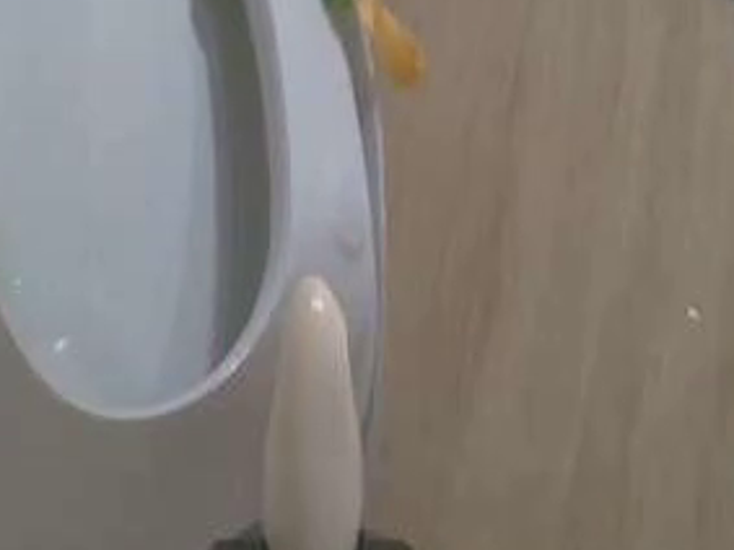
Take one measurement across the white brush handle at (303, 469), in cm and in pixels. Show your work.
Physical span ≈ 2.1 cm
Endpoints: (265, 469), (361, 469)
Span in pixels = 361 − 265 = 96 px
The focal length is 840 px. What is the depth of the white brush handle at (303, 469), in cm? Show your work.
Depth = focal length × physical span ÷ span in pixels = 840 × 2.1 ÷ 96 = 18.4 cm
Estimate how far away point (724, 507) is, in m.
0.66
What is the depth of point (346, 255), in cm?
49.9
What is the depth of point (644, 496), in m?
0.70
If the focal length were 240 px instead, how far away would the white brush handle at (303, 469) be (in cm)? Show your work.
Depth = focal length × physical span ÷ span in pixels = 240 × 2.1 ÷ 96 = 5.2 cm
